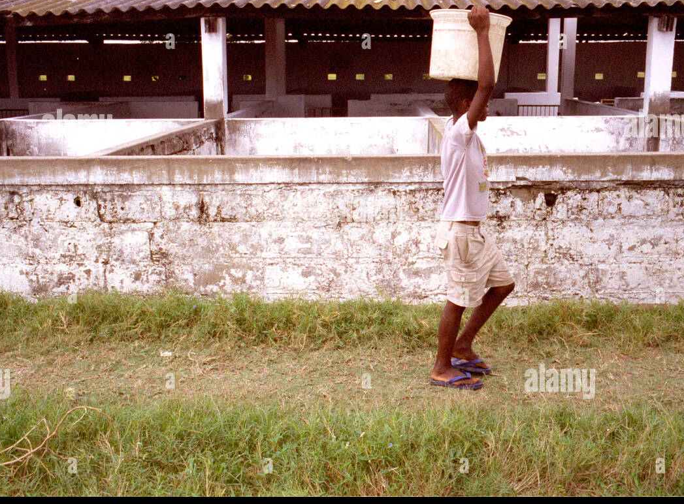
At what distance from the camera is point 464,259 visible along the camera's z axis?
144 inches

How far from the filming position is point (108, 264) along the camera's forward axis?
5161mm

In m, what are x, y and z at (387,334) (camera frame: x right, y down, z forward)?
(0.30, 0.55, 4.61)

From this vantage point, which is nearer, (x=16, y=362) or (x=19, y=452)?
(x=19, y=452)

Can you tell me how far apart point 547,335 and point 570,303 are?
39cm

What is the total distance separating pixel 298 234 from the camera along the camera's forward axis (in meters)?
5.06

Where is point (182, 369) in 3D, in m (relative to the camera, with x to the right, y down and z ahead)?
(-0.97, 0.71, 4.26)

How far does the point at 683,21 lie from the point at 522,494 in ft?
44.2

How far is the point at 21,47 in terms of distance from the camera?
15876 millimetres

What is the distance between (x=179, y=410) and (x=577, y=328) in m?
2.62

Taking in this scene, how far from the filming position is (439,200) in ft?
16.2

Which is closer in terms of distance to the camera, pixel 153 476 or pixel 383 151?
pixel 153 476

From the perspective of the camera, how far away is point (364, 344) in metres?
4.56

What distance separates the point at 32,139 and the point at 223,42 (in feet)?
9.14

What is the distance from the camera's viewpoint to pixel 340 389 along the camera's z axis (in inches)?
155

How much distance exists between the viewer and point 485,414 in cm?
346

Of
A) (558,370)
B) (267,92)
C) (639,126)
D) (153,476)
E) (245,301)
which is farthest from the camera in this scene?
(267,92)

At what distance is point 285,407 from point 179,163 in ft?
7.04

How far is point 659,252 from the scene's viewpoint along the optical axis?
4.90 meters

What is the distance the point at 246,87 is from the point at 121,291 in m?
11.5

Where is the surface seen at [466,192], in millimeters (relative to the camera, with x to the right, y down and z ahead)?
(651, -312, 3592)

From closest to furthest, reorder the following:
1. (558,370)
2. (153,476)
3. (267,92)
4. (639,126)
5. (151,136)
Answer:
(153,476) < (558,370) < (151,136) < (639,126) < (267,92)

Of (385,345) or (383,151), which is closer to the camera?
(385,345)
